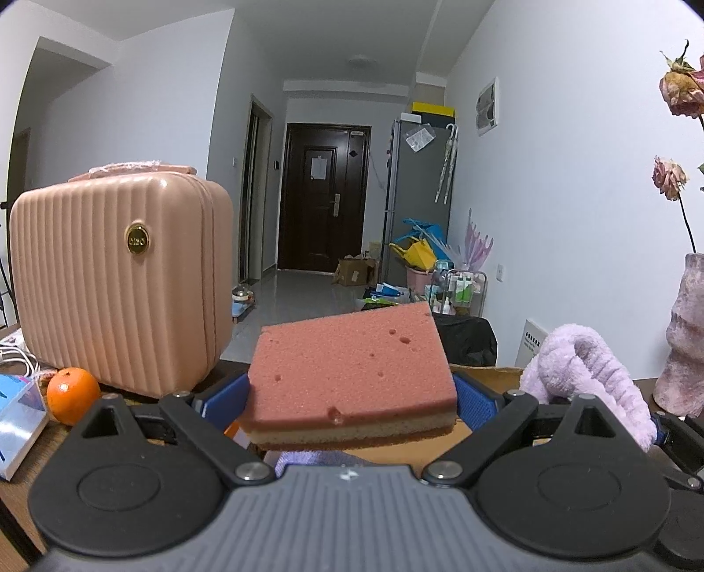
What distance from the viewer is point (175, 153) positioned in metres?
2.218

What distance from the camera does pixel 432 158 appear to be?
263.0 cm

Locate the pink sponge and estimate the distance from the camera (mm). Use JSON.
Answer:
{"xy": [352, 373], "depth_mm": 141}

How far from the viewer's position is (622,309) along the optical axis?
689 millimetres

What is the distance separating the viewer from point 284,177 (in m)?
4.423

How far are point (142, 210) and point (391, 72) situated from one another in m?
4.107

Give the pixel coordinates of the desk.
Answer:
(30, 460)

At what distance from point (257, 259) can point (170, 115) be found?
6.518 feet

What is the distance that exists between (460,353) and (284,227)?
3976 millimetres

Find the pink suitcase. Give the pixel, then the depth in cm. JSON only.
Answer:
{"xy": [119, 282], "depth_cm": 25.6}

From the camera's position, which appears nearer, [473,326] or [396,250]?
[473,326]

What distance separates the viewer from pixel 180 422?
0.076 metres

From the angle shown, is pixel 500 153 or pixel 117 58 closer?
pixel 500 153

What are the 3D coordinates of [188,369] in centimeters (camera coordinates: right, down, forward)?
(-16.0, 7.5, 29.3)

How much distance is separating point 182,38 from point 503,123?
2690 mm

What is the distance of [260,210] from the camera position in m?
3.668

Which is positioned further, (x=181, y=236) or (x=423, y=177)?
(x=423, y=177)

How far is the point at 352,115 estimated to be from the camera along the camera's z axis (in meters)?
4.105

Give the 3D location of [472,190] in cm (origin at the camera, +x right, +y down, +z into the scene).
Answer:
(87.6, -74.7, 217.0)

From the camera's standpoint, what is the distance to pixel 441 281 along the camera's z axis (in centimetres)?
194.1
